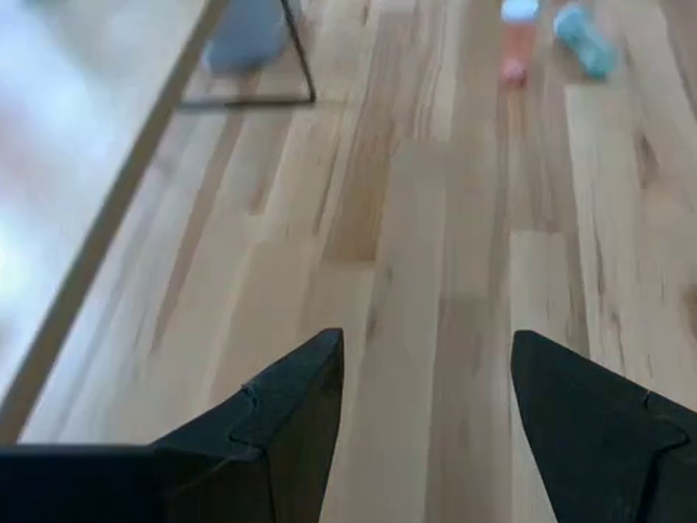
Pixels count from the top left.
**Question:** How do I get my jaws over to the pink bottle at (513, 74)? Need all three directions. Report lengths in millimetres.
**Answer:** 88 to the right, then 73 up, then 327 forward

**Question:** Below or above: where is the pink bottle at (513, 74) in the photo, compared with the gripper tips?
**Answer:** above

